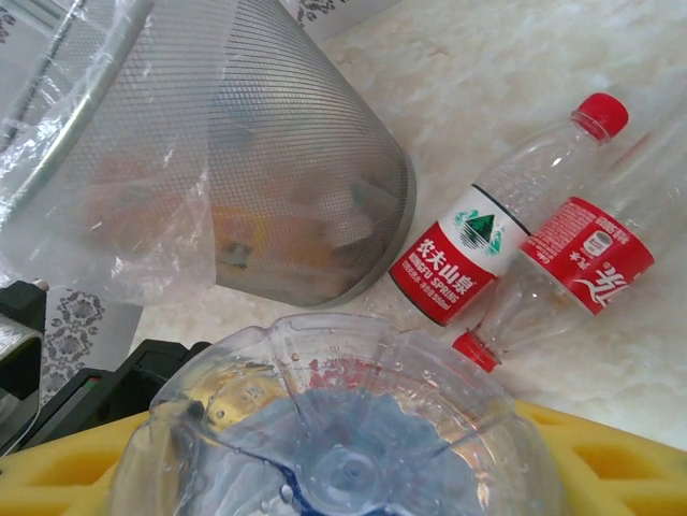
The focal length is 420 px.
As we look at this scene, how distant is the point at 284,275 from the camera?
1.178 ft

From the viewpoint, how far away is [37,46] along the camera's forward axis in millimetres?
660

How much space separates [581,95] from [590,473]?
357 mm

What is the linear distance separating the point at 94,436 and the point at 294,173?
0.244 m

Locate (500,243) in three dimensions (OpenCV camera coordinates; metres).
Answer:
(0.107, -0.013, 0.286)

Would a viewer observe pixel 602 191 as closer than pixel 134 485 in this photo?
No

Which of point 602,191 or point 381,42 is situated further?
point 381,42

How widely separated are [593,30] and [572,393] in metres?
0.297

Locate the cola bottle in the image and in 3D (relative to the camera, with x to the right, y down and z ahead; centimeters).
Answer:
(588, 254), at (13.9, -0.5, 23.9)

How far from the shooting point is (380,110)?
49.0 centimetres

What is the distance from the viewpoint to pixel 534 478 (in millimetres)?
71

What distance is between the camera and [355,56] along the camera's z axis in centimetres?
55.9

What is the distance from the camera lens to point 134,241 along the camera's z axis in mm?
258

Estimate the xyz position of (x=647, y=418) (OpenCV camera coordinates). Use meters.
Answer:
(0.177, 0.091, 0.242)

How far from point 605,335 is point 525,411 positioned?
0.230 metres

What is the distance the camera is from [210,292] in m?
0.587

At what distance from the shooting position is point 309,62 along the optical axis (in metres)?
0.300

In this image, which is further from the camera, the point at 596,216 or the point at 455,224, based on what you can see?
the point at 455,224

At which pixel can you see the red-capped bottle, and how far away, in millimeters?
[483, 231], 287 millimeters
